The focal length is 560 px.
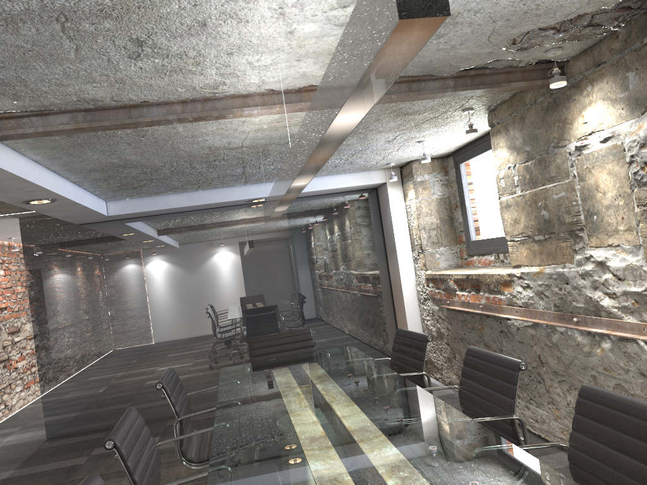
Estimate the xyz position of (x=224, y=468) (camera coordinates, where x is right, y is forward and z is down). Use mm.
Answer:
(-318, 1800, 728)

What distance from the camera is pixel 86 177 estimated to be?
13.1 feet

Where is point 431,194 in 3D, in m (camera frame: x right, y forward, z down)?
(1.03, 5.36, -0.46)

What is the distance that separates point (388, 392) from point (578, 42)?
181cm

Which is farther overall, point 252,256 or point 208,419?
point 252,256

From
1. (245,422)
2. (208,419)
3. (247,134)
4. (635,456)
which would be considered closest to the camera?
(635,456)

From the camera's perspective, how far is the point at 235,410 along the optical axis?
99.8 inches

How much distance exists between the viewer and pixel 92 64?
2.03 metres

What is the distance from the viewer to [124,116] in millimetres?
2554

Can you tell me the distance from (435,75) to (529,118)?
782 millimetres

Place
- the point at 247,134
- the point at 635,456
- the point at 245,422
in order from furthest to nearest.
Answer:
1. the point at 247,134
2. the point at 245,422
3. the point at 635,456

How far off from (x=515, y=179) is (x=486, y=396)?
5.35 ft

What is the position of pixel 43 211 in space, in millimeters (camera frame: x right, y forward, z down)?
(-2195, 4399, -241)

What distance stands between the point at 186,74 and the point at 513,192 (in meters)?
2.18

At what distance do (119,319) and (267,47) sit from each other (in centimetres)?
415

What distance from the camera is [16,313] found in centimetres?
507

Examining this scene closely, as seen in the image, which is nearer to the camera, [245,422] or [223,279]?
[245,422]

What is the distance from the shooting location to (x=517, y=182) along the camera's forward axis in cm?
347

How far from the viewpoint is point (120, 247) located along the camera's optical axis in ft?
18.3

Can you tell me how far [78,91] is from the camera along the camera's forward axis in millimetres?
2281

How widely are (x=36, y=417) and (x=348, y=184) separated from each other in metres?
3.66

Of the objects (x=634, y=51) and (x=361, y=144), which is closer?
(x=634, y=51)

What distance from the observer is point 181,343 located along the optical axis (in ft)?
18.4
